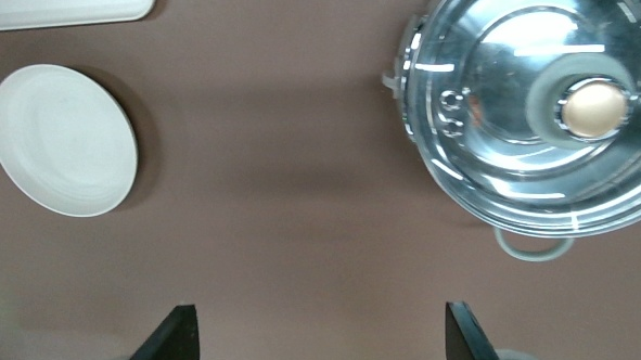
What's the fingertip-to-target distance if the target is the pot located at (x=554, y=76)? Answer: Close to 8.9 in.
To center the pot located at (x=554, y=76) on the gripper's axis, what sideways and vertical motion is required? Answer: The gripper should go 6.0 in right and 4.0 in up.
